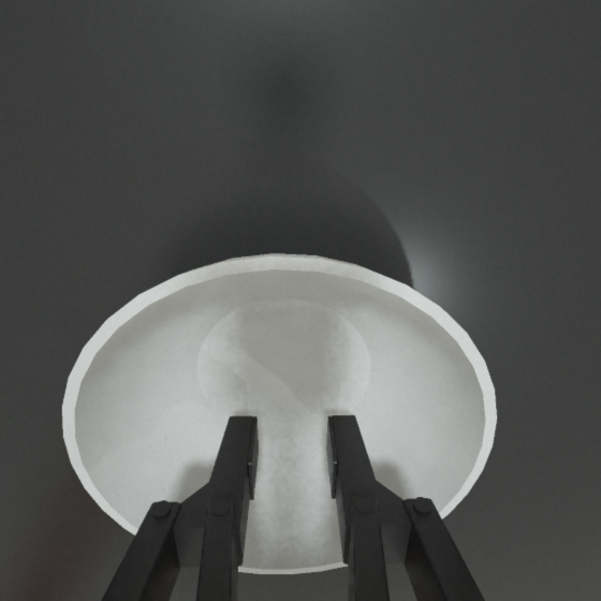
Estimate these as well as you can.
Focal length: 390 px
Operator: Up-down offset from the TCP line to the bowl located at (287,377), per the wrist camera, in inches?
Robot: up: 0.6 in
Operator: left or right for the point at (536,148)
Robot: right
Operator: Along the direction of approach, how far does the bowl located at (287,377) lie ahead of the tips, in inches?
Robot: around 0.4 in
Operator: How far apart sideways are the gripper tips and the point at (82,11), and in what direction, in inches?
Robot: left: 2.0 in
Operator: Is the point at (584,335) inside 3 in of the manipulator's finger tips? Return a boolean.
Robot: false
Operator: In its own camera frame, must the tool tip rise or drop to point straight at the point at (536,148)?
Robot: up
